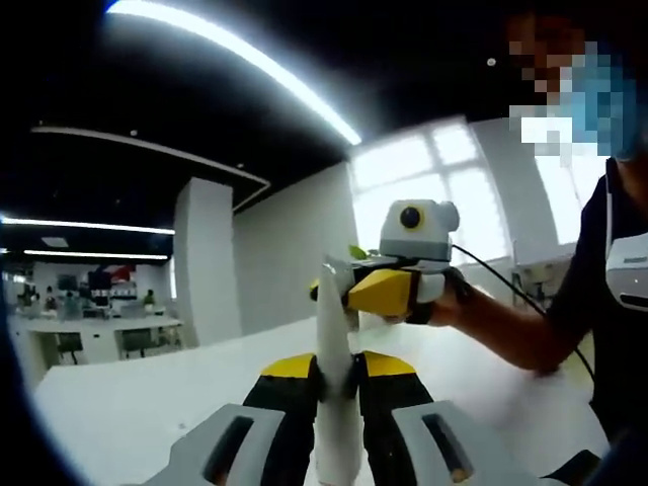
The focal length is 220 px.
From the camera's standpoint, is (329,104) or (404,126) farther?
(404,126)

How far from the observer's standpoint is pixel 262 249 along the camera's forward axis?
3.476 m

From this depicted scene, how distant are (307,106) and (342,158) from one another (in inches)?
39.16

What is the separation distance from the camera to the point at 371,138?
103.62 inches

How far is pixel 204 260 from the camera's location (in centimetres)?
233.9

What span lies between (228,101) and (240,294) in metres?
3.247

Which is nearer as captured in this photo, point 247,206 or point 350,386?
point 350,386

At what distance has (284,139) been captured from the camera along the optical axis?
7.947 ft

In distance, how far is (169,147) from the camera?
169.3 centimetres

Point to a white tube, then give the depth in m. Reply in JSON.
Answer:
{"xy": [336, 405], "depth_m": 0.091}

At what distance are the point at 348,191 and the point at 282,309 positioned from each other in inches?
78.04

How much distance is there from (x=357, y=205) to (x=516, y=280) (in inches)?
82.75

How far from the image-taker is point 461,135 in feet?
6.600

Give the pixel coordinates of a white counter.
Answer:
(132, 395)

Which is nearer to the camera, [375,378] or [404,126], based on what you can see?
[375,378]

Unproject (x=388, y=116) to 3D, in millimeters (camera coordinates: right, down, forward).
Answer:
(738, -1898, 2428)

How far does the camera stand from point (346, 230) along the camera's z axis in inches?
107.01

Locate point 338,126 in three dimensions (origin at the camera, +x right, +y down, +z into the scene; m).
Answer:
(0.047, -1.393, 2.008)

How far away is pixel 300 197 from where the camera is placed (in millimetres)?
3148
